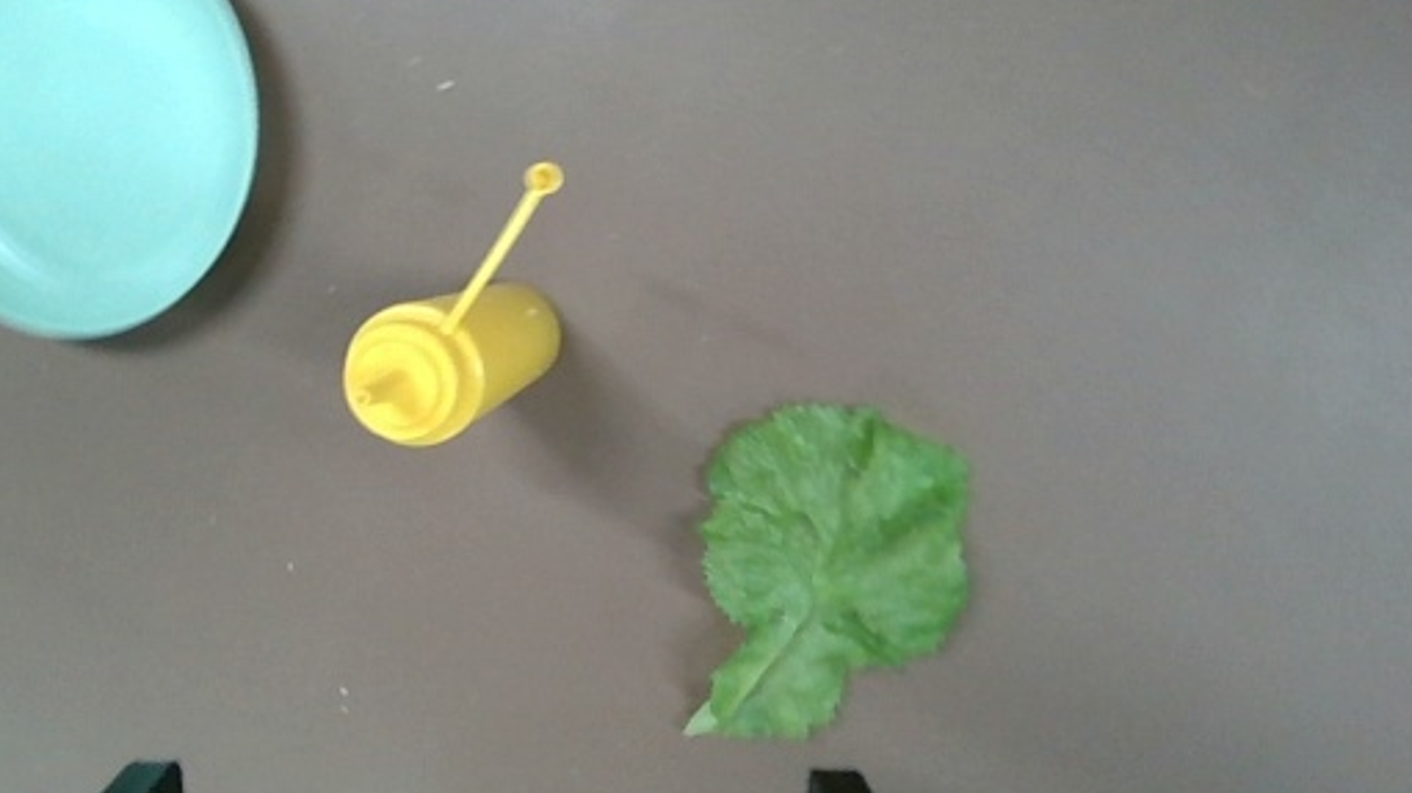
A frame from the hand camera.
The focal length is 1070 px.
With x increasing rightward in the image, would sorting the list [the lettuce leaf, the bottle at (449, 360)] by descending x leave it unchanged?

yes

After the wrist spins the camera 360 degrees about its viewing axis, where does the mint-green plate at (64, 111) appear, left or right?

left

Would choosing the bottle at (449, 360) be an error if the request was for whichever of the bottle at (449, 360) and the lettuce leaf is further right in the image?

yes

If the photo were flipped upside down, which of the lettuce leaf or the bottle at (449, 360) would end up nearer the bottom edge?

the bottle

